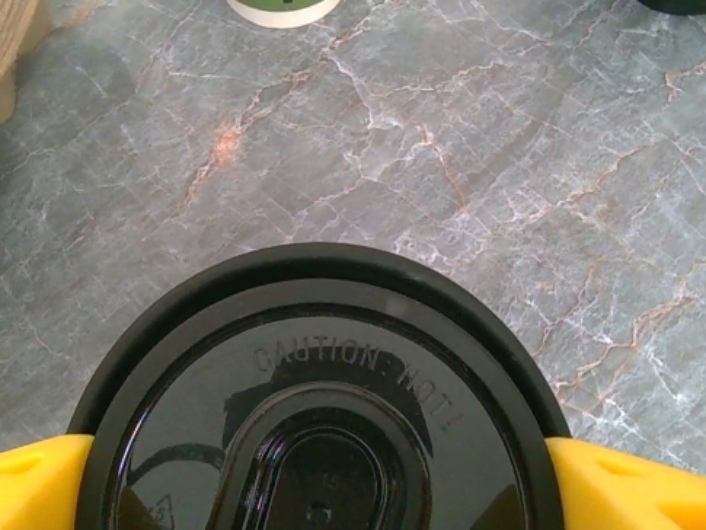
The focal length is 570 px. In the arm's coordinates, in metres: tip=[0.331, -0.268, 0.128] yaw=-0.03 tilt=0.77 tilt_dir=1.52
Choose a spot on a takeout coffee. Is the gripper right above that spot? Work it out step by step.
Takeout coffee: pixel (331, 341)
Going straight down, the gripper lands at: (316, 466)
Error right in the image ≈ 0.002 m
Error up in the image ≈ 0.019 m
Image right, in the arm's axes = (cos(yaw), sin(yaw)) = (cos(-0.03), sin(-0.03)) = (1.000, -0.030)
Image up, in the arm's axes = (-sin(yaw), cos(yaw)) = (0.030, 1.000)
Move = error right × image right + error up × image up = 0.002 × (1.000, -0.030) + 0.019 × (0.030, 1.000) = (0.003, 0.019) m
Target = tip + move = (0.331, -0.268) + (0.003, 0.019) = (0.334, -0.249) m
Length of the move = √(0.003² + 0.019²) = 0.019 m
Lined up (within 0.02 m)? 0.019 < 0.02, so yes
